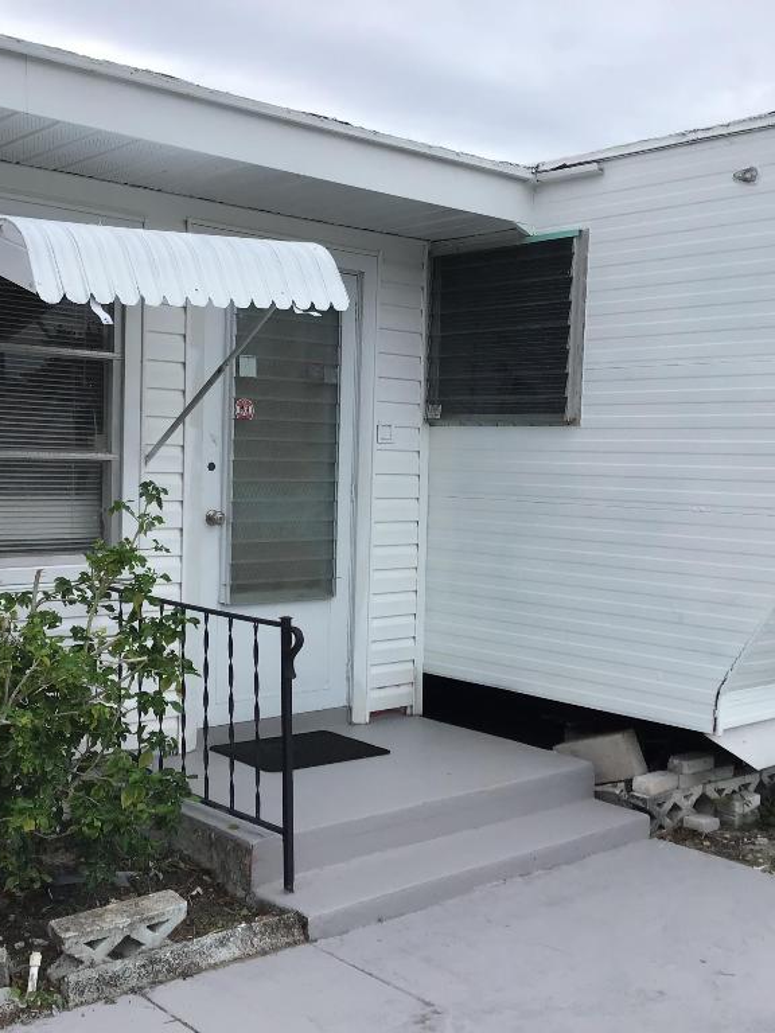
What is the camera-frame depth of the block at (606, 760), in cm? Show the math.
Opposite edges: (555, 751), (637, 737)
Physical size across the view: about 36.3 cm
Size in the image = sqrt((637 - 555)^2 + (751 - 737)^2) = 83 px
Focal length: about 1230 px
Depth = focal length * physical size / size in the image = 1230 * 36.3 / 83 = 537.9 cm
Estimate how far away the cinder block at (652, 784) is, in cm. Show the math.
Opposite edges: (631, 788), (679, 781)
Physical size across the view: about 20.6 cm
Size in the image = sqrt((679 - 631)^2 + (788 - 781)^2) = 49 px
Depth = focal length * physical size / size in the image = 1230 * 20.6 / 49 = 517.1 cm
